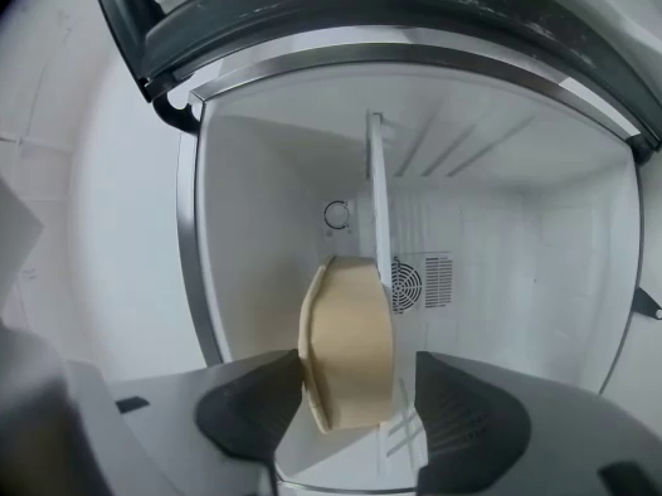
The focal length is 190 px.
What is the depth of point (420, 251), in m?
0.298
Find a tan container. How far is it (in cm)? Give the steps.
Pixel: (347, 343)
Endpoints: (298, 344), (393, 344)
Apparent size = 393 - 298 = 95 px
Real size: about 4.8 cm
Depth = focal length * real size / apparent size = 190 * 4.8 / 95 = 9.6 cm
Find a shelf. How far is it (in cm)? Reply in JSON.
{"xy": [380, 198], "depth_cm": 13.1}
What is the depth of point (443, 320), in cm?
31.0
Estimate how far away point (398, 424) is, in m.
0.223
